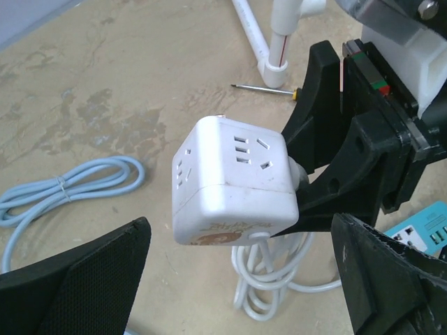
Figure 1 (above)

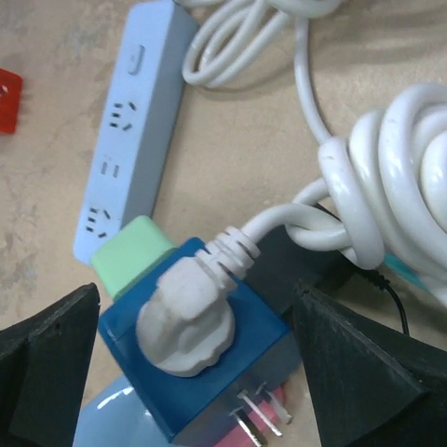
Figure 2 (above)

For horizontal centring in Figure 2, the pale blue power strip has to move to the right.
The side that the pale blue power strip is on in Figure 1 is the right.
